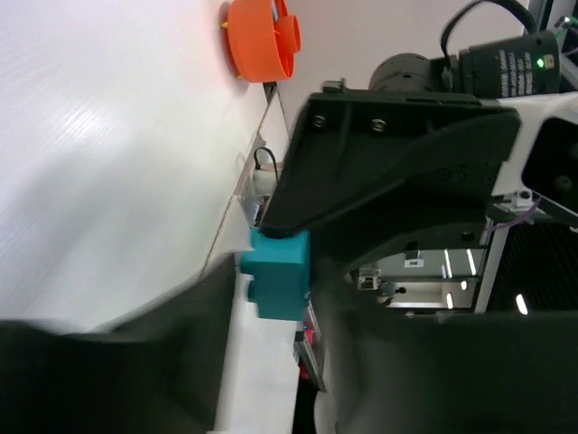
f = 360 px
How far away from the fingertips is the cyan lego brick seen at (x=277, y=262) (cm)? 1.7
